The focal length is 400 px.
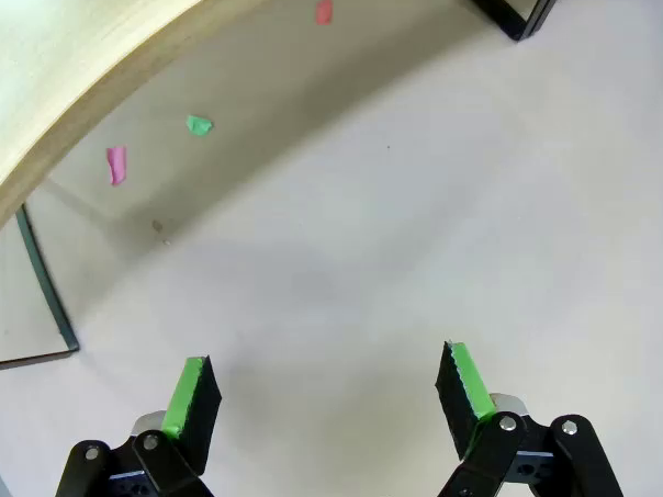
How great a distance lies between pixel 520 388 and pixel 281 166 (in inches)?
8.09

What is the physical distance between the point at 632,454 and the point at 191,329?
328 millimetres

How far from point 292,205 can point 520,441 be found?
0.623 feet

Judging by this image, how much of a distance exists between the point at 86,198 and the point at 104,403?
0.503 ft

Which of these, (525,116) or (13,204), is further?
(525,116)

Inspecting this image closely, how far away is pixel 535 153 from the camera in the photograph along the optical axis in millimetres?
232

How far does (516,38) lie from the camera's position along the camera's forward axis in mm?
237

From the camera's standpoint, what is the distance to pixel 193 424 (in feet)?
0.343

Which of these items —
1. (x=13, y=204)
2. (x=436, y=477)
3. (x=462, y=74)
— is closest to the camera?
(x=13, y=204)

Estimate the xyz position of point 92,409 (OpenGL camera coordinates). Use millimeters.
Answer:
(-178, -119, -243)

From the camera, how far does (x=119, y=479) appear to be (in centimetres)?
7.9

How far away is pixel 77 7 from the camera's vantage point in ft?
0.299

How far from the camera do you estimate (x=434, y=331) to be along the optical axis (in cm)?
22.8

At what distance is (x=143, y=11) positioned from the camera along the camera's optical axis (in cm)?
8.7

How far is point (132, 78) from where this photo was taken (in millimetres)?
98

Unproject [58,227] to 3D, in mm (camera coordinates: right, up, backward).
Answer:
(-213, 18, -261)

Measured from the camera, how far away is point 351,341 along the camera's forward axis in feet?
0.761

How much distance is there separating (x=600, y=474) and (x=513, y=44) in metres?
0.272

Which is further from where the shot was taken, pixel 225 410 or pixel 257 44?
pixel 257 44

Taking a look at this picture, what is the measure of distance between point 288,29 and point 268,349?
22.1 centimetres

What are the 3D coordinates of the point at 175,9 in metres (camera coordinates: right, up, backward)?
(-0.041, 0.063, -0.086)

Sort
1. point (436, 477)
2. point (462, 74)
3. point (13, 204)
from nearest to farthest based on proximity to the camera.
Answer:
point (13, 204) < point (436, 477) < point (462, 74)
